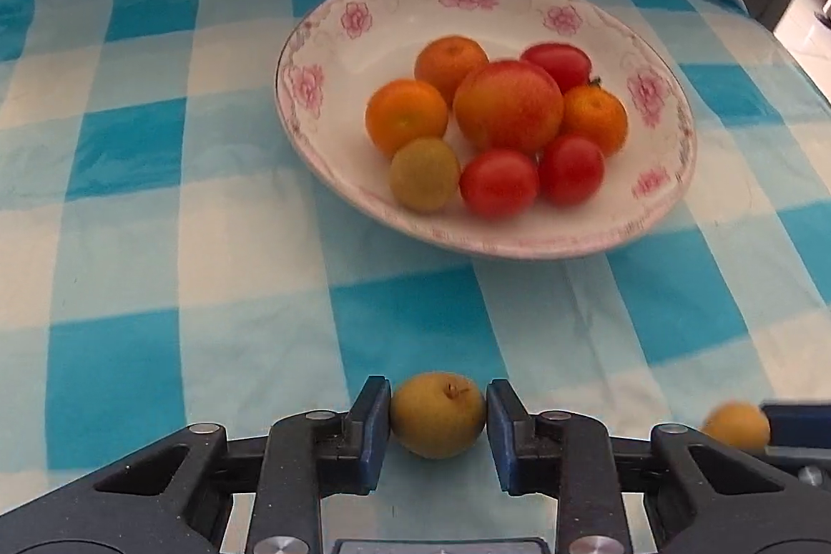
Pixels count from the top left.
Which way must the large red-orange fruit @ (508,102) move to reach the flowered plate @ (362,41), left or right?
left
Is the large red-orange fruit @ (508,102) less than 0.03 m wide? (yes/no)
No
